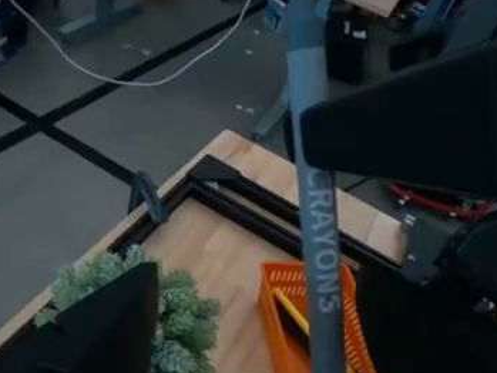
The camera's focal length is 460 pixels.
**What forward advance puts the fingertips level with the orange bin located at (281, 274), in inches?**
15.3

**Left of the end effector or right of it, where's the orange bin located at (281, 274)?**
right

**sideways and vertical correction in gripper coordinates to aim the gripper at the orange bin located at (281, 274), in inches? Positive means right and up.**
(2.3, -7.9)

